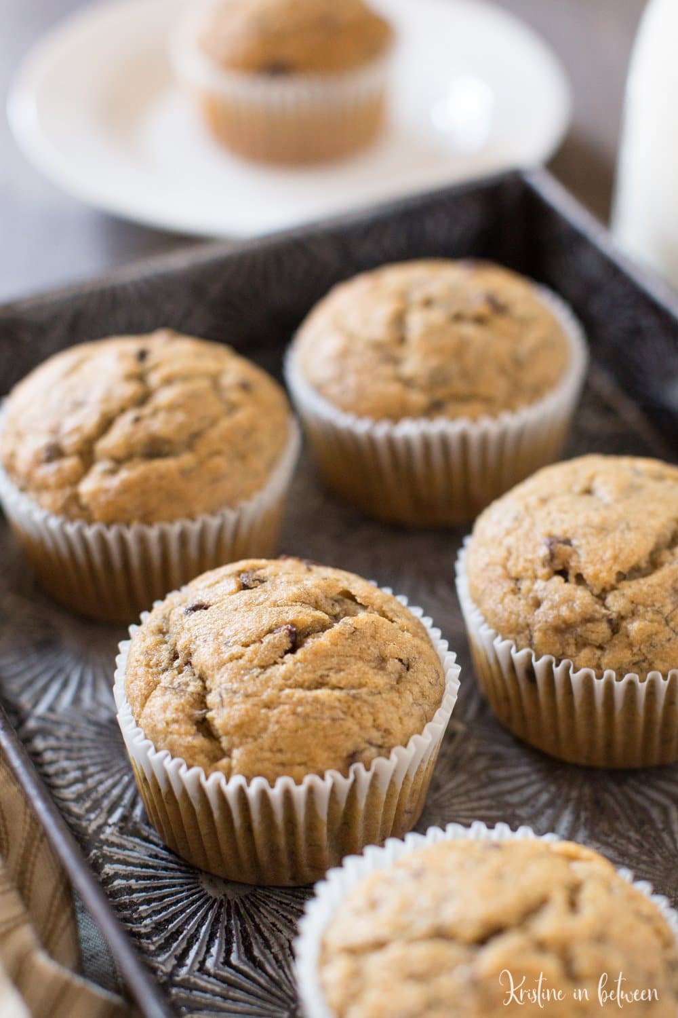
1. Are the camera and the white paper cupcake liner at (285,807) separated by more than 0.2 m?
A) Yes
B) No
A
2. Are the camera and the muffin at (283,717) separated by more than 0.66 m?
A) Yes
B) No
B
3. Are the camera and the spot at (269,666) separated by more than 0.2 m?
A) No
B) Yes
B
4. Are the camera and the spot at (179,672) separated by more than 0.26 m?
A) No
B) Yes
B
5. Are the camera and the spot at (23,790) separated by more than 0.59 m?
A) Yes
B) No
B
